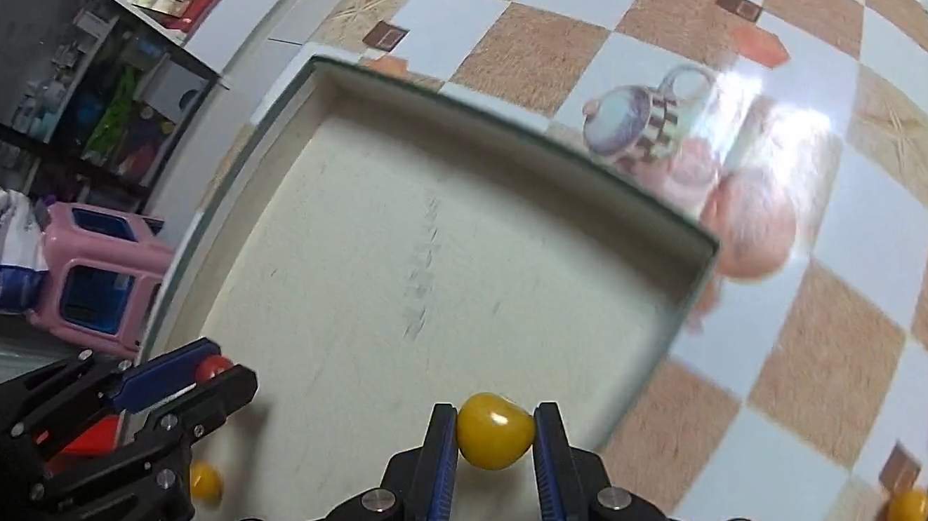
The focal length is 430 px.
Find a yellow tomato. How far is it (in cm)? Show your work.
Pixel: (493, 427)
Endpoints: (458, 416), (525, 450)
Apparent size = √((525 - 458)² + (450 - 416)²) = 75 px
Physical size ≈ 2.0 cm
Distance from the camera = focal length × physical size / apparent size = 430 × 2.0 / 75 = 11.5 cm
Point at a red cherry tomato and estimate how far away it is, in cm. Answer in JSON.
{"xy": [216, 364], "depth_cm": 16.0}
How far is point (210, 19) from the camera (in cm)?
89.7
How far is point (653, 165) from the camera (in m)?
0.166
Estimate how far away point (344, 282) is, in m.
0.190
